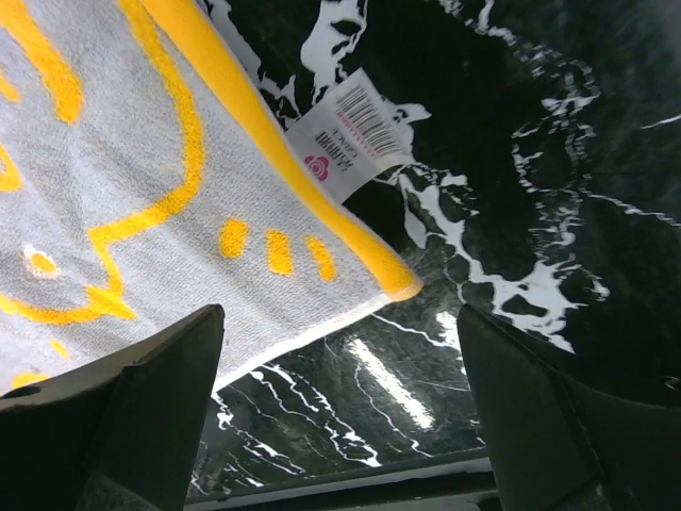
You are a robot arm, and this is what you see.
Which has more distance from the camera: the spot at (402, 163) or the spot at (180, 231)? the spot at (180, 231)
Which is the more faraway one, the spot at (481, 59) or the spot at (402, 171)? the spot at (402, 171)
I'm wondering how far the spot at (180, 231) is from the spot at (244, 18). approximately 3.4 inches
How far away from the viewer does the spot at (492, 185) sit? approximately 5.3 inches
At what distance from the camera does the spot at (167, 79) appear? approximately 5.2 inches
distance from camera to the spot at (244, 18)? approximately 4.7 inches
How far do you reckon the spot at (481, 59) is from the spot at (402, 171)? approximately 1.6 inches
